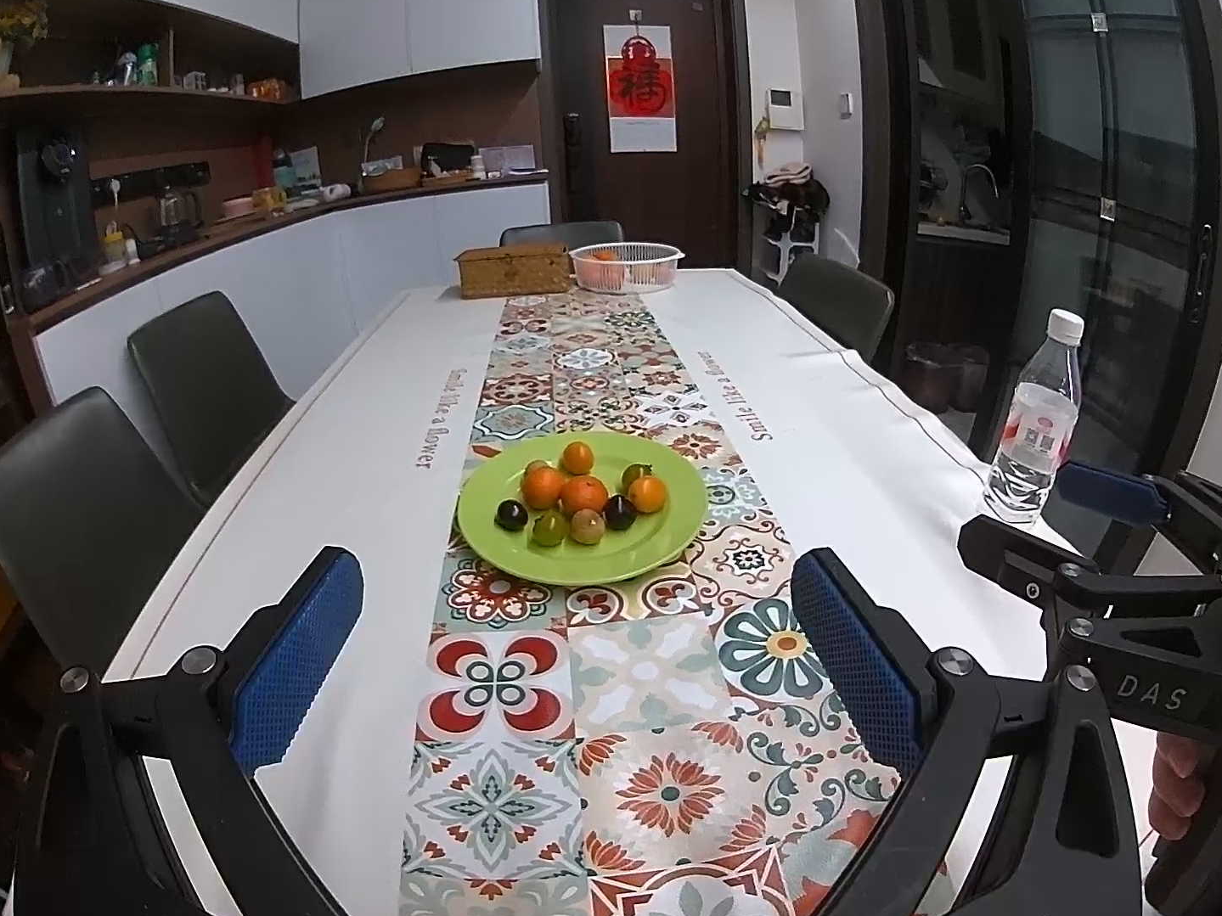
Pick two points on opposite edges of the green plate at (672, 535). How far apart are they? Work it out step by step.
True size ≈ 21.8 cm
Edge pixels: (456, 519), (707, 499)
Size in pixels = √((707 − 456)² + (519 − 499)²) = 252 px
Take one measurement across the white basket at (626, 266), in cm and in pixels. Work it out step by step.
True size ≈ 23.6 cm
Edge pixels: (573, 268), (677, 268)
Size in pixels = 677 − 573 = 104 px
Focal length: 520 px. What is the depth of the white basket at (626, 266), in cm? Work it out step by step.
Distance from the camera = focal length × true size / size in pixels = 520 × 23.6 / 104 = 118.0 cm
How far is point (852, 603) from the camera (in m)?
0.086
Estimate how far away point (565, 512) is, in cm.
45.5
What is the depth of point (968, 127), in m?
1.987
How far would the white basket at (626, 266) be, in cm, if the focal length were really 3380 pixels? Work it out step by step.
Distance from the camera = focal length × true size / size in pixels = 3380 × 23.6 / 104 = 767.0 cm
